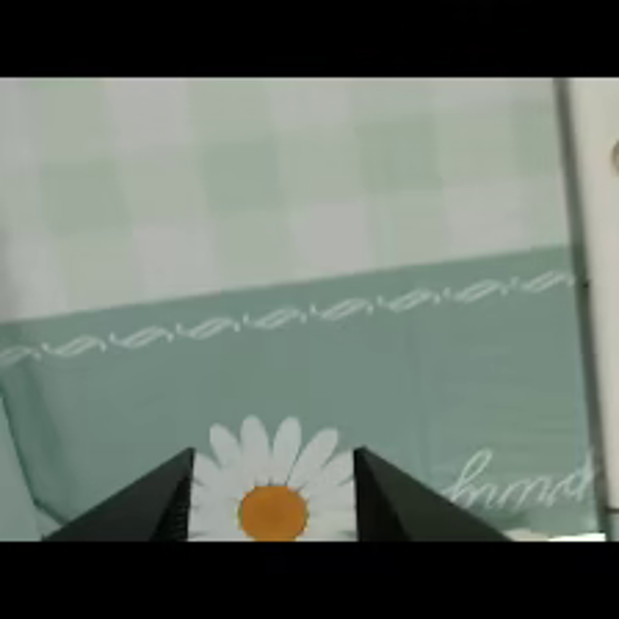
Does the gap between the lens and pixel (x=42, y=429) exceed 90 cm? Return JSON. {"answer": false}
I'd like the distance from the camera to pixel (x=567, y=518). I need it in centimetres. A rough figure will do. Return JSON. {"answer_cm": 38}
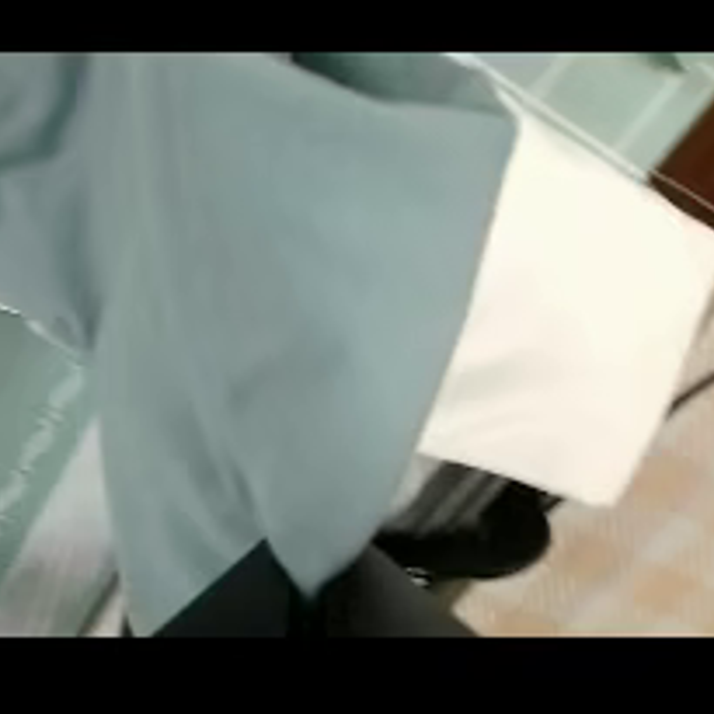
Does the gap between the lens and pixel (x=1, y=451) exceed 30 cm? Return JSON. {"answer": true}
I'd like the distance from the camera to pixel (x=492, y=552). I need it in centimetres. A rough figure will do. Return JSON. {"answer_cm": 48}
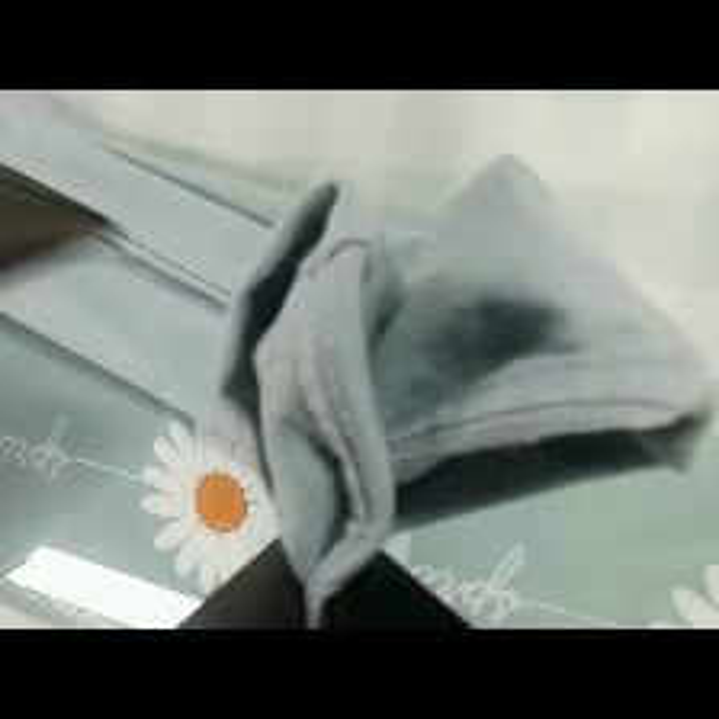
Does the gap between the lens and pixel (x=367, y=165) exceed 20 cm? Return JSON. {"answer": true}
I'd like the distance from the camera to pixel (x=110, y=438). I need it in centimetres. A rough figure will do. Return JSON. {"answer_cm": 50}
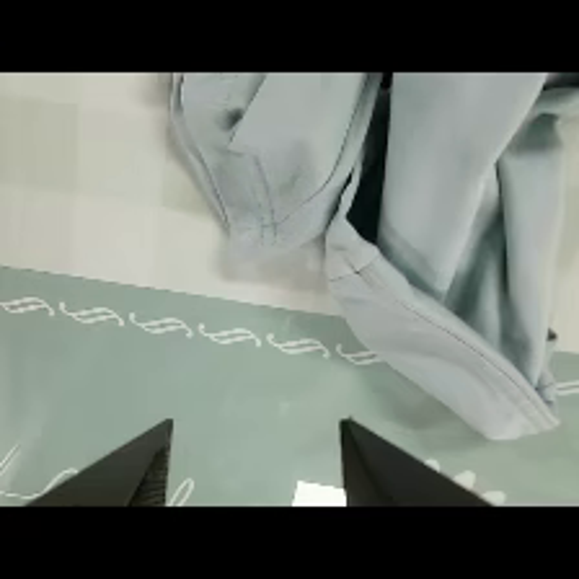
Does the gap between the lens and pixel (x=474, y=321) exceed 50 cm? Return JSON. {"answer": false}
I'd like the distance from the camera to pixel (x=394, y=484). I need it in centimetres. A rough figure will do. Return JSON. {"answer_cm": 15}
